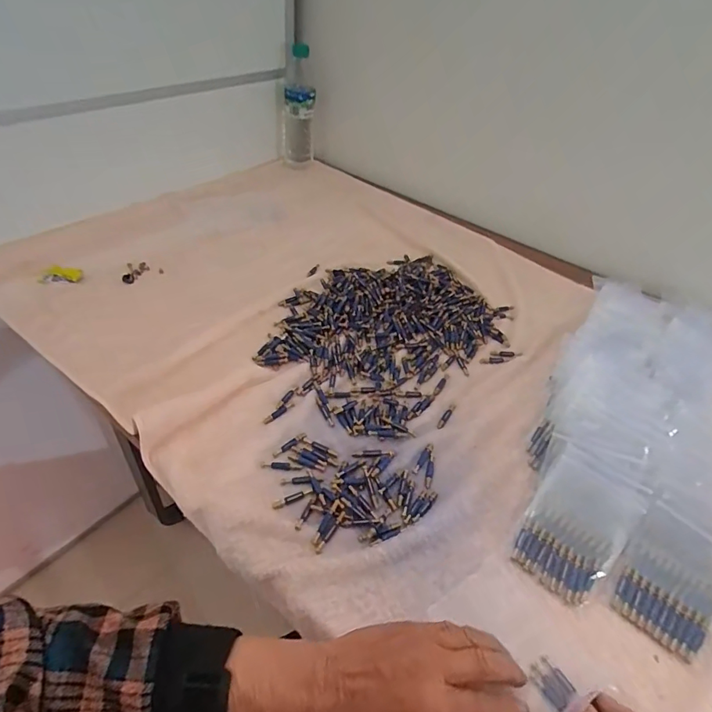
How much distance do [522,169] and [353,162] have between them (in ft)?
1.335

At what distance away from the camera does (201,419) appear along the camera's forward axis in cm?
47.3

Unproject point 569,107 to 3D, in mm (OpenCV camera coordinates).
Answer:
(467, -544, 993)

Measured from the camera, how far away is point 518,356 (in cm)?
59.3

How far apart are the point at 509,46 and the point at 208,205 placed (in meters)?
0.632

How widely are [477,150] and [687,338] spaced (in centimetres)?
63.8

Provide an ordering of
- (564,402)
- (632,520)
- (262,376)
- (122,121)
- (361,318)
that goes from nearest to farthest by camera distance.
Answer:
(632,520)
(564,402)
(262,376)
(361,318)
(122,121)

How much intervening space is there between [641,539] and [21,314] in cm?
73.6

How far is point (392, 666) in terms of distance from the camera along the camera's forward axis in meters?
0.296

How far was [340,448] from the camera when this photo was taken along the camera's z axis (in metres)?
0.466

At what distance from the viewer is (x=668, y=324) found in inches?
23.02

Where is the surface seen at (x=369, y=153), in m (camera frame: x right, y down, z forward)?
(0.030, -0.440, 0.986)

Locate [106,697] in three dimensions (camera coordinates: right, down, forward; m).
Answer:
(-0.157, 0.215, 0.286)

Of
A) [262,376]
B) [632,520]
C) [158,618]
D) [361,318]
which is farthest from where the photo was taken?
[361,318]

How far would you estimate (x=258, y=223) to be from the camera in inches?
31.48

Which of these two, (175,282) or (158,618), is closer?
(158,618)

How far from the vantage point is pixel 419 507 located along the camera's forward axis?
42.3 centimetres

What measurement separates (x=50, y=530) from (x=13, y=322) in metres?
0.747

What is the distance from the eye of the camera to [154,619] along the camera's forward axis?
1.033 ft

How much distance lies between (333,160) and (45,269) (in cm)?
63.3

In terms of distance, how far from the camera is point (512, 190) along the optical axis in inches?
44.43

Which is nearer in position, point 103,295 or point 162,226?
point 103,295

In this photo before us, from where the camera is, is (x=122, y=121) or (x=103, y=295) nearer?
(x=103, y=295)
